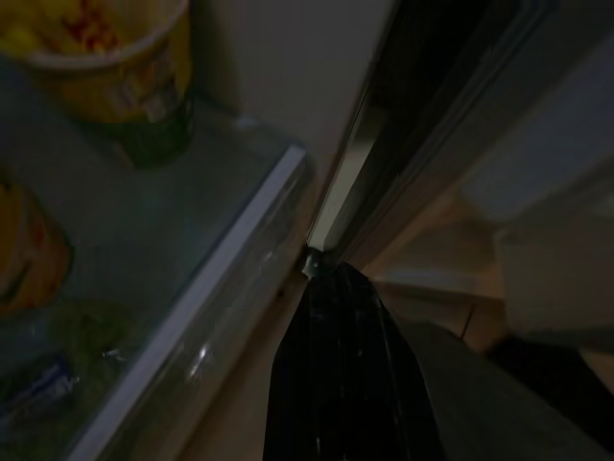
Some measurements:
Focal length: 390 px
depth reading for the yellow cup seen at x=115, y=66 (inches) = 6.8
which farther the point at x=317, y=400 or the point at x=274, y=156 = point at x=274, y=156
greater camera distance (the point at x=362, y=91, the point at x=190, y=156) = point at x=190, y=156
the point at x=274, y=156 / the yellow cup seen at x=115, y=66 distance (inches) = 4.5
